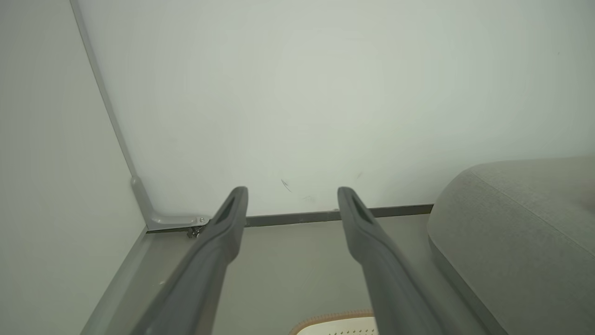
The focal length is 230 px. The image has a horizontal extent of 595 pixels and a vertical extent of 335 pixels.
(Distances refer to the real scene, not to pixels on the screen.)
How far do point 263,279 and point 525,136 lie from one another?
108.9 centimetres

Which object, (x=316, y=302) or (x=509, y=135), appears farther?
(x=509, y=135)

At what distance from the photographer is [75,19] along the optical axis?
533mm

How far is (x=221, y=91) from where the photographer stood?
0.66 meters

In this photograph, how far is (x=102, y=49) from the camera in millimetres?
586

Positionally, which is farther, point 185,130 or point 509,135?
point 509,135

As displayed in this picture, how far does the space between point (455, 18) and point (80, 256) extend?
1146mm

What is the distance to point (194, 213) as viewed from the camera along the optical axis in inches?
33.39

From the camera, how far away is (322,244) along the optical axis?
816 mm

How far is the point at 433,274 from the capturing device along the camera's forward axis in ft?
2.29

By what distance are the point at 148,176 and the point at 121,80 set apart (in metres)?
0.30

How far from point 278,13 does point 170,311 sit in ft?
2.33

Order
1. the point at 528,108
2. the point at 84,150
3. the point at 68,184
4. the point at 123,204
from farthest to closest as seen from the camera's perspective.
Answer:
the point at 528,108 → the point at 123,204 → the point at 84,150 → the point at 68,184

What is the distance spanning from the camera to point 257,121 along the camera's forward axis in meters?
0.71

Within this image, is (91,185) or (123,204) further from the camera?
(123,204)

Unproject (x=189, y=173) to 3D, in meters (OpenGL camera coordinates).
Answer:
(-0.370, 0.018, -0.772)

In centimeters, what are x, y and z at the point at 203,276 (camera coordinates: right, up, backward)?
(-2.8, -2.9, -6.6)

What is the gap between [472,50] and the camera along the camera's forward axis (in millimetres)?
656

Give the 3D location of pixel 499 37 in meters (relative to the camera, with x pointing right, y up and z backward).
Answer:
(0.609, 0.424, -0.641)

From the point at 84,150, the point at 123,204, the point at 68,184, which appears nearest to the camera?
the point at 68,184

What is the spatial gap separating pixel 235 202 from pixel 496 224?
58.5 cm

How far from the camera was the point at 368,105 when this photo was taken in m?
0.72

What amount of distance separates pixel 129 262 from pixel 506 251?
971 millimetres
